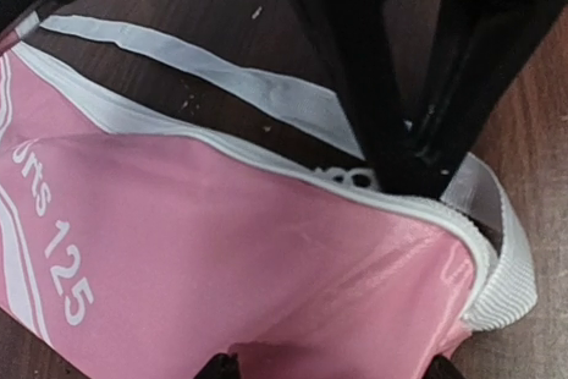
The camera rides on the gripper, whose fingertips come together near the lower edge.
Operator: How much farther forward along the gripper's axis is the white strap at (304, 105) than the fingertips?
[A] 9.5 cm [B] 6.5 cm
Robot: [A]
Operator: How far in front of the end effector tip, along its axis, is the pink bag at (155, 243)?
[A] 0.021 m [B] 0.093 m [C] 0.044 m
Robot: [C]
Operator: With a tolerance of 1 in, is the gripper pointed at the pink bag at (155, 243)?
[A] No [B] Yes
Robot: [A]
